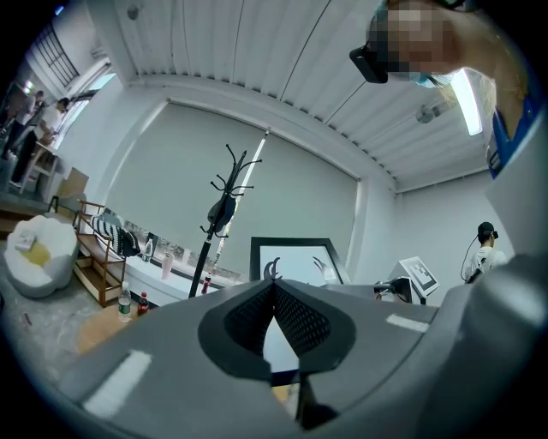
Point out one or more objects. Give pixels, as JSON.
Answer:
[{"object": "white ribbed ceiling", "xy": [282, 61]}, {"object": "grey blind", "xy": [155, 172]}]

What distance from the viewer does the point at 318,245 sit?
261mm
